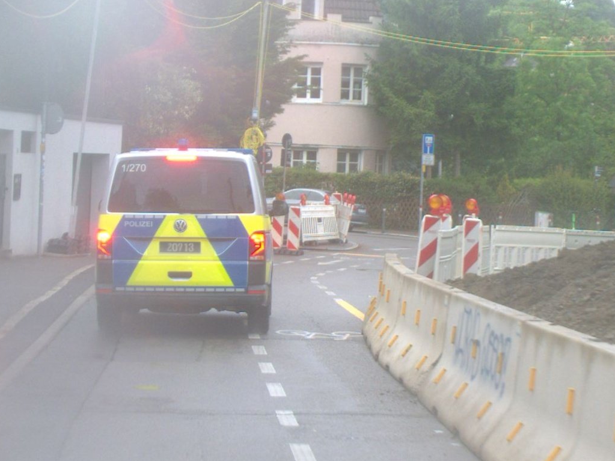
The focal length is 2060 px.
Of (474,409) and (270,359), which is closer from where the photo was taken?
(474,409)

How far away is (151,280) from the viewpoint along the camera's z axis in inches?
818

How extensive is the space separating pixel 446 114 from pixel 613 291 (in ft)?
196

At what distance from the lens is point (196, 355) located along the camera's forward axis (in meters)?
18.7

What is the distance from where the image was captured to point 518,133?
251 feet

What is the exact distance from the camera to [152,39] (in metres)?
49.5

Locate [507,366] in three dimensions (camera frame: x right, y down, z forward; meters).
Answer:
(1.24, 0.84, 12.91)

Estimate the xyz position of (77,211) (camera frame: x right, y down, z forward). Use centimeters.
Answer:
(-462, -39, 4114)

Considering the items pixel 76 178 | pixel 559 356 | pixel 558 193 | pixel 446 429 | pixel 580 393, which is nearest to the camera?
pixel 580 393

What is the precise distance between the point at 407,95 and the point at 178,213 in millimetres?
55370

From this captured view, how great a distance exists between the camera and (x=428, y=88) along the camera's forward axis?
74863mm

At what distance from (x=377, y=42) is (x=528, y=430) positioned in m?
66.2

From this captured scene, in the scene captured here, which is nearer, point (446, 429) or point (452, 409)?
point (446, 429)

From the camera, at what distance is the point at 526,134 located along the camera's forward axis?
7620 centimetres

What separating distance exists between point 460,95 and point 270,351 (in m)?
56.4

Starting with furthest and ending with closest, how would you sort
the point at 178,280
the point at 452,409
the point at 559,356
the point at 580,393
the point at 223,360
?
the point at 178,280, the point at 223,360, the point at 452,409, the point at 559,356, the point at 580,393

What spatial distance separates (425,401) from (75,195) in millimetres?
26594

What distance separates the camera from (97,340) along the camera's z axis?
66.5 feet

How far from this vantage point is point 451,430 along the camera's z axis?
13.4m

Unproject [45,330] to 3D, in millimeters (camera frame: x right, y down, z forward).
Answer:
(-2647, 1007, 20723)

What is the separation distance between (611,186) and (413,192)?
728cm

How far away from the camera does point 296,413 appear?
46.4ft

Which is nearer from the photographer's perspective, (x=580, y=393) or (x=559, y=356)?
(x=580, y=393)
